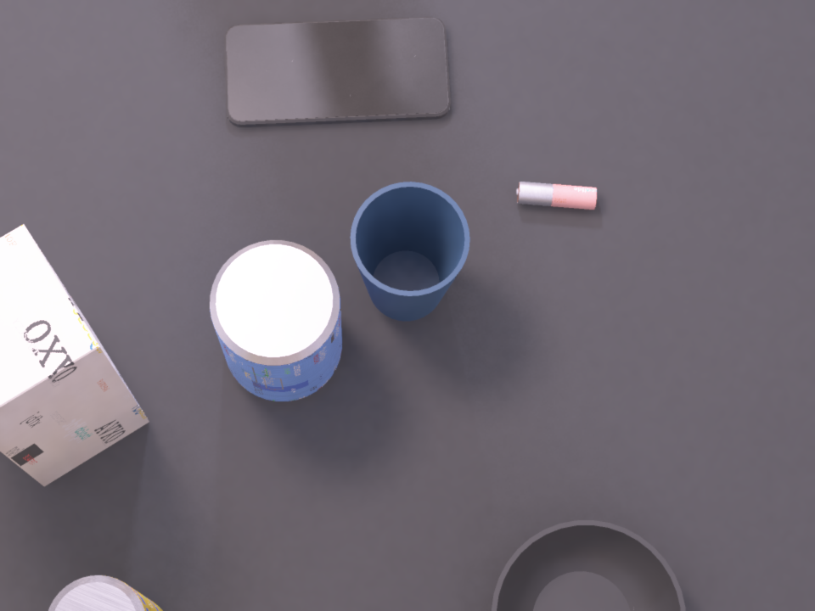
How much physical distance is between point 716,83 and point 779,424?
232 millimetres

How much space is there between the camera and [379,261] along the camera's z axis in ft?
3.439

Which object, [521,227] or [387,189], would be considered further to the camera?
[521,227]

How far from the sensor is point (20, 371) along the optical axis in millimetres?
825

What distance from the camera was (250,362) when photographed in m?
0.932

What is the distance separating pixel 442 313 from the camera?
1.048m

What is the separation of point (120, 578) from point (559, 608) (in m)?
0.267

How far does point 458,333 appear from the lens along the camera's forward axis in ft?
3.427

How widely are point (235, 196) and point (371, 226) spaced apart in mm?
118

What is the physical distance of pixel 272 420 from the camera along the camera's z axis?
102.7 centimetres

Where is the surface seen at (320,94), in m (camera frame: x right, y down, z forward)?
(-0.057, -0.138, 1.075)

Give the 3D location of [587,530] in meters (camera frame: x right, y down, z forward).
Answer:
(0.108, 0.135, 0.986)

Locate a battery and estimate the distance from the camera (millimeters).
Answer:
(556, 195), 1055 millimeters

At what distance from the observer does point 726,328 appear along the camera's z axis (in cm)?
105.0

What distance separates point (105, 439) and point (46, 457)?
5.1cm

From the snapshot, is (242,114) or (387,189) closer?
(387,189)

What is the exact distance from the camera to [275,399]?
1.019 meters

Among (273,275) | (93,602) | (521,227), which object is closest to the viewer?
(93,602)
